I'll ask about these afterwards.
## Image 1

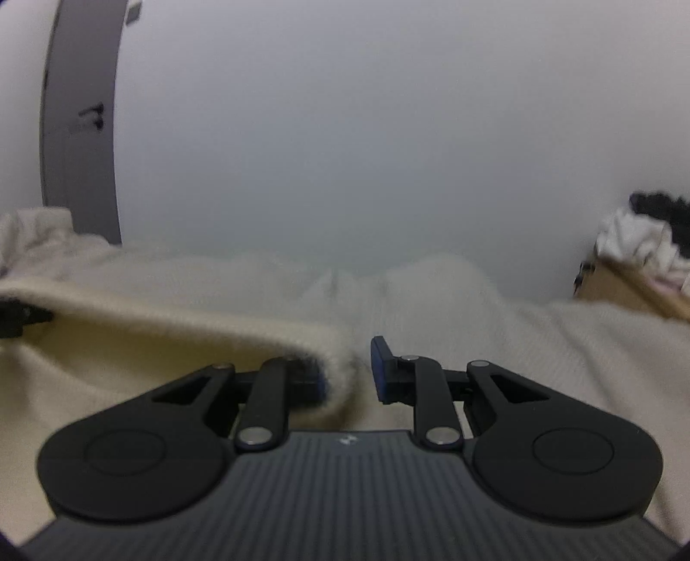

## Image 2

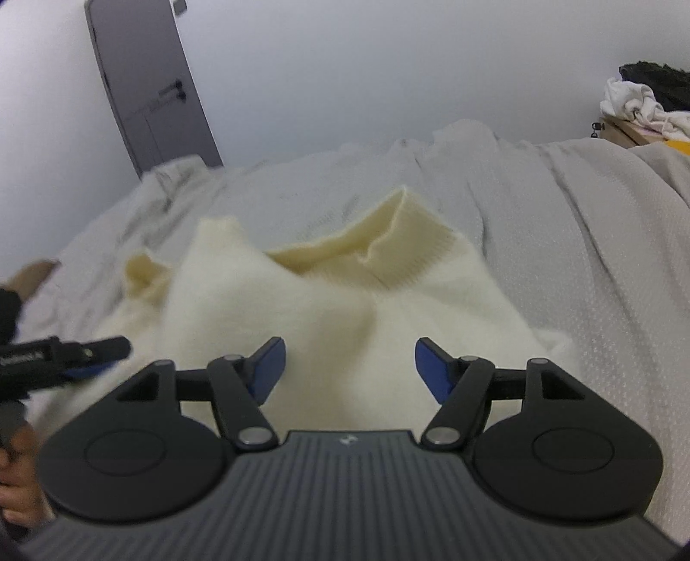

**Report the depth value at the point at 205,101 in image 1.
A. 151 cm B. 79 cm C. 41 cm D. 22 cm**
B

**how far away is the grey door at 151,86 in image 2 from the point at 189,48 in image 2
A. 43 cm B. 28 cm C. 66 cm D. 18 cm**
A

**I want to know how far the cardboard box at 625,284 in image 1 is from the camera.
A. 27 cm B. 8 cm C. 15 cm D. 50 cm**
D

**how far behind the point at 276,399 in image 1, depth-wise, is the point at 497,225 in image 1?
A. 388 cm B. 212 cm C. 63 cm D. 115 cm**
C

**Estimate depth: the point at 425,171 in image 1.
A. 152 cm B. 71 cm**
B

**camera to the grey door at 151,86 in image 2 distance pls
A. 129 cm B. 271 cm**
A

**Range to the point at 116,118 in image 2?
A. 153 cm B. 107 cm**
A

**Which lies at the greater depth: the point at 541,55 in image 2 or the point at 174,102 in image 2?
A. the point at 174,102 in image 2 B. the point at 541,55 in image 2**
A

